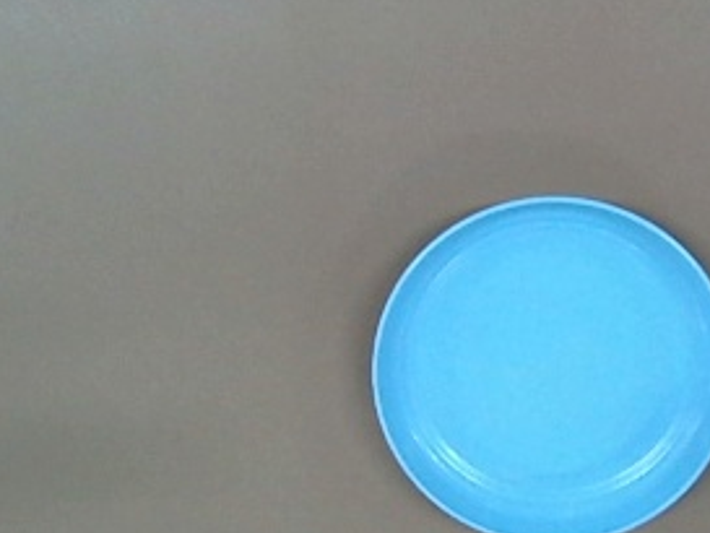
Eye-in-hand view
- quick q: pixel (x=297, y=331) under 40 cm from the cam? Yes or no?
- no
- Guess how far the blue plate at pixel (x=557, y=370) is from the lens.
- The blue plate at pixel (x=557, y=370) sits about 55.8 cm away.
- Find the real distance, not the image one, between pixel (x=529, y=266) and the blue plate at pixel (x=557, y=370).
- I'd say 6.2 cm.
- How much distance lies between pixel (x=687, y=331) and pixel (x=297, y=331), point to point?
- It comes to 21.9 cm.
- What's the depth of pixel (x=529, y=266) in this frame?
- Somewhere near 54.8 cm.
